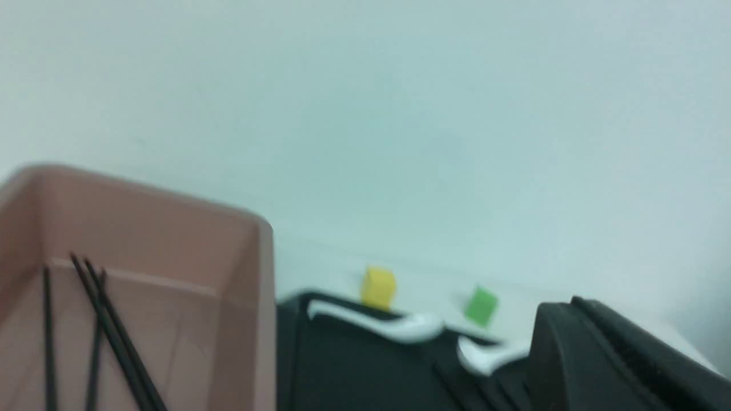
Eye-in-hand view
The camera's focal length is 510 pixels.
### How much distance separates the camera from the bin at 251,274?
about 47.8 cm

### How much distance separates the camera from the spot at pixel 117,80?
about 59.7 cm

### How much distance separates the camera from the spot at pixel 152,363?
about 44.4 cm

### How much distance separates the camera from the spot at pixel 33,138?
about 61.5 cm

### How much distance separates the camera from the spot at pixel 77,29?
about 56.5 cm

### How much distance separates the camera from the spot at pixel 286,327?
about 54.7 cm

### Quick one: depth of the spot at pixel 107,342?
about 44.5 cm

### For this image, determine the depth of the spot at pixel 219,374.
about 44.0 cm

